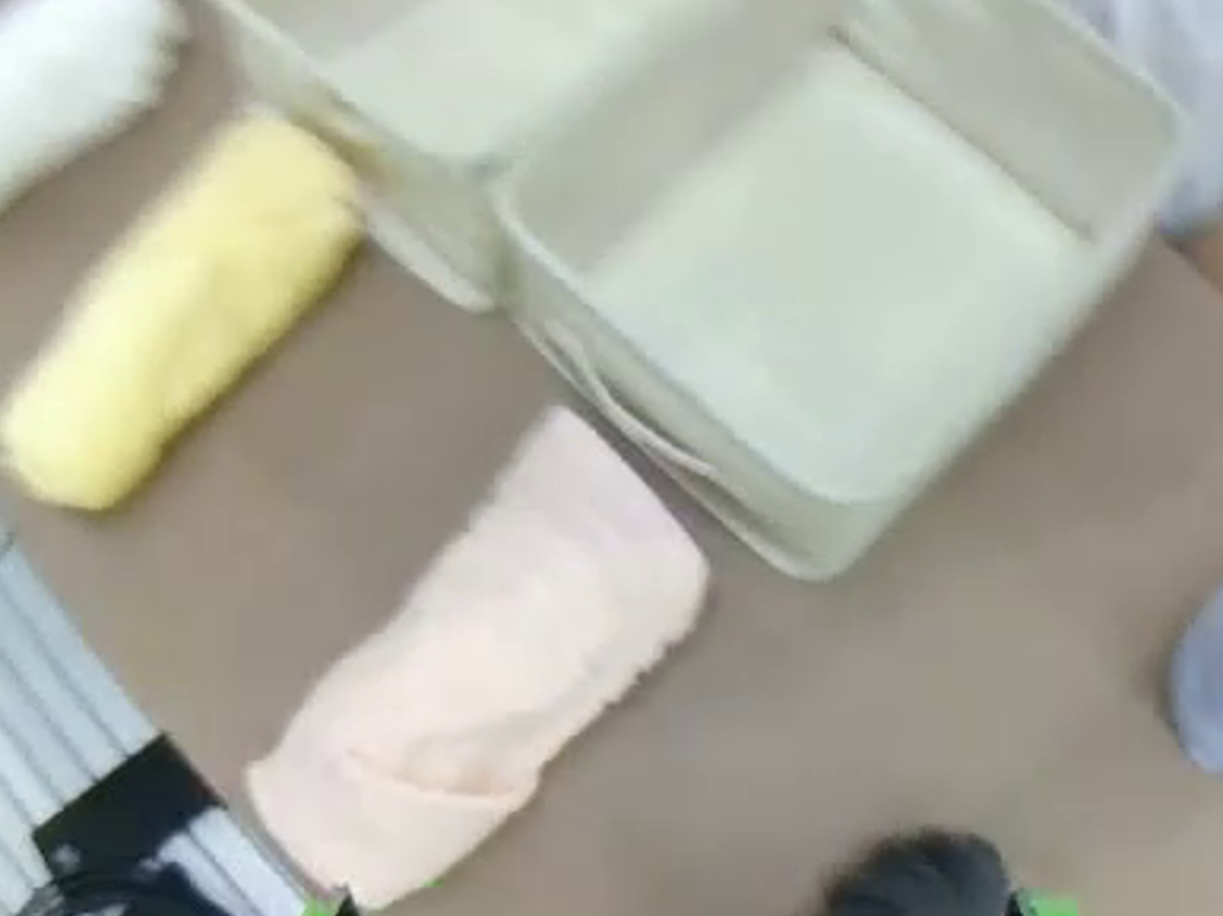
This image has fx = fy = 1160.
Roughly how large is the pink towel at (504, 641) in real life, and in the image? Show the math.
Real span: about 23.3 cm
Edge pixels: (299, 860), (649, 488)
Apparent span = sqrt((649 - 299)^2 + (860 - 488)^2) = 511 px
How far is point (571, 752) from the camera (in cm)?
56.0
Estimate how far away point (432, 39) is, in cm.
63.5
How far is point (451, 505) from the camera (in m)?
0.584
